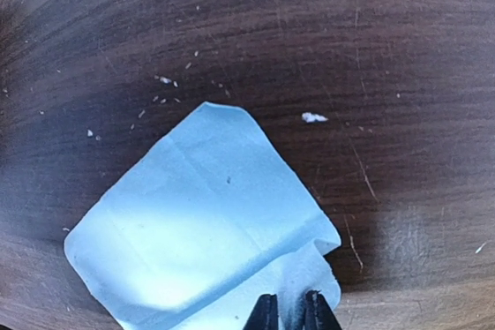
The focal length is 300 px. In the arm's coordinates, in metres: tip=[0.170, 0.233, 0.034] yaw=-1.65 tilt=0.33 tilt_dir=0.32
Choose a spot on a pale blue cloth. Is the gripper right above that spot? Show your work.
Pale blue cloth: at (210, 225)
Spot straight below the gripper: (298, 274)
Gap right in the image ≈ -0.038 m
Gap up in the image ≈ 0.019 m
Image right, in the arm's axes = (cos(yaw), sin(yaw)) = (cos(-1.65), sin(-1.65)) = (-0.079, -0.997)
Image up, in the arm's axes = (-sin(yaw), cos(yaw)) = (0.997, -0.079)
Move = gap right · image right + gap up · image up = -0.038 · (-0.079, -0.997) + 0.019 · (0.997, -0.079) = (0.022, 0.036) m
Goal = tip + move = (0.170, 0.233) + (0.022, 0.036) = (0.192, 0.269) m
Length of the move = √(0.022² + 0.036²) = 0.042 m
Lined up (within 0.02 m)? 0.042 ≥ 0.02, so no
